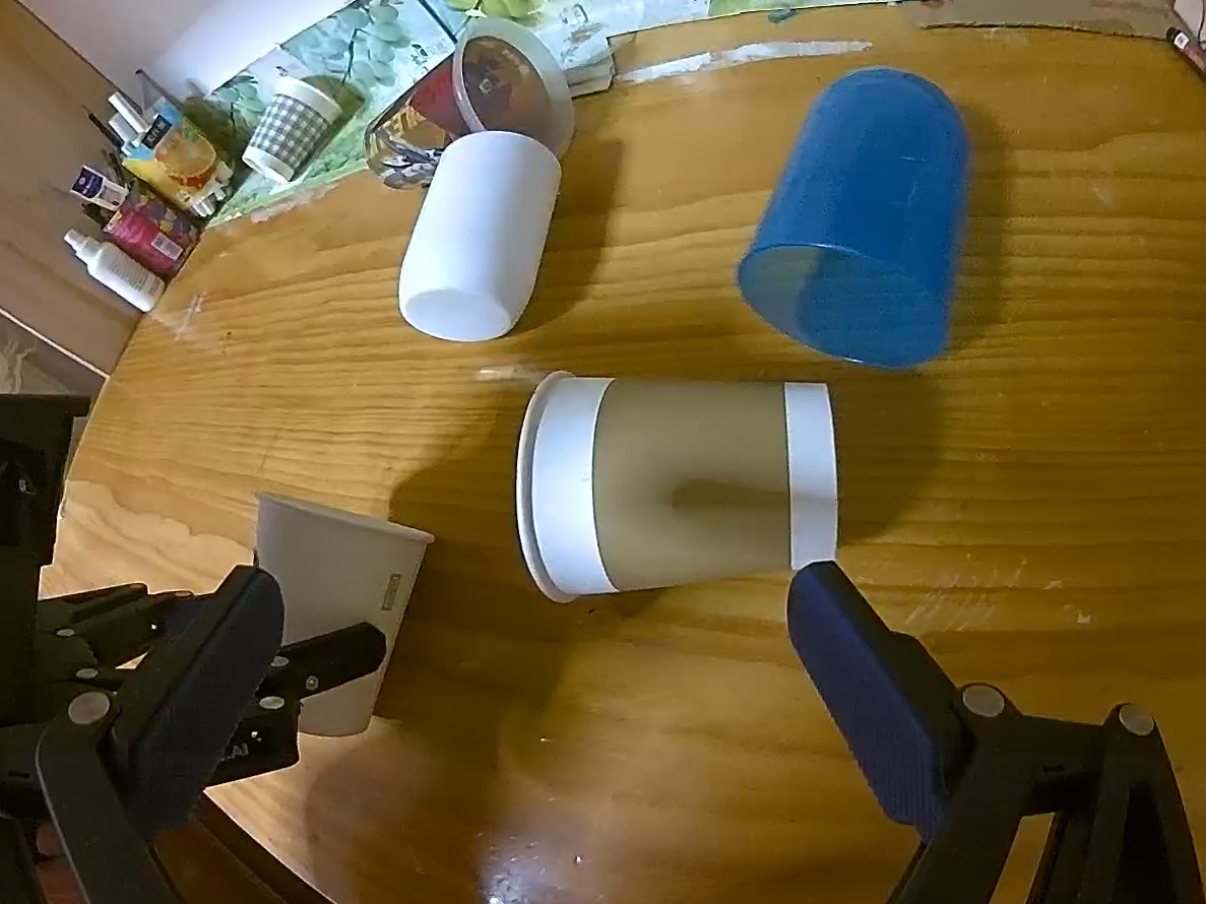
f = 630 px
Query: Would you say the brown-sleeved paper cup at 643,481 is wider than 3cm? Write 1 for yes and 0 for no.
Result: 1
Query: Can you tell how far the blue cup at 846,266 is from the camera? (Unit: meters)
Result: 0.163m
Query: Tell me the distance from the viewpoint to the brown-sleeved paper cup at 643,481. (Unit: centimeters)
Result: 15.9cm
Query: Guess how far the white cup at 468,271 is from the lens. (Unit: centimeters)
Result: 25.8cm
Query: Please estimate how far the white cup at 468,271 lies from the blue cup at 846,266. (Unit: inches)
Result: 6.0in
